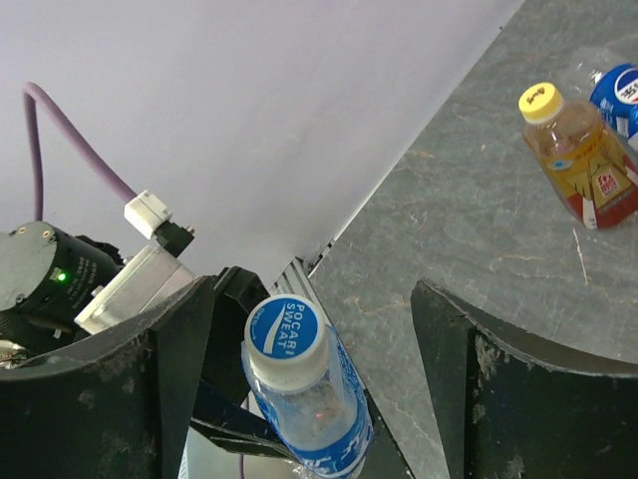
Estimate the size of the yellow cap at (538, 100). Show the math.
Real span ≈ 3.1 cm
Endpoints: (529, 88), (551, 117)
Span in the image = √((551 - 529)² + (117 - 88)²) = 36 px
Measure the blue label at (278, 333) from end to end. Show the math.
Real span ≈ 2.3 cm
Endpoints: (261, 352), (307, 305)
Span in the image = √((307 - 261)² + (352 - 305)²) = 66 px
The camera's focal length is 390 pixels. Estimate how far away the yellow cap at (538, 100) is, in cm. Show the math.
Distance = focal length · real span / span in the image = 390 · 3.1 / 36 = 33.6 cm
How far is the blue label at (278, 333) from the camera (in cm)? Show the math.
Distance = focal length · real span / span in the image = 390 · 2.3 / 66 = 13.6 cm
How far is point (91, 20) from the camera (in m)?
0.538
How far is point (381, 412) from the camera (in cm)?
52.5
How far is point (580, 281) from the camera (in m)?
0.410
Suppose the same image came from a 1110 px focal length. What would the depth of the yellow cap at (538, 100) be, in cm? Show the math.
Distance = focal length · real span / span in the image = 1110 · 3.1 / 36 = 95.6 cm
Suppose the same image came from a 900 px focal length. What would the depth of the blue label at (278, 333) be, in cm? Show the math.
Distance = focal length · real span / span in the image = 900 · 2.3 / 66 = 31.4 cm
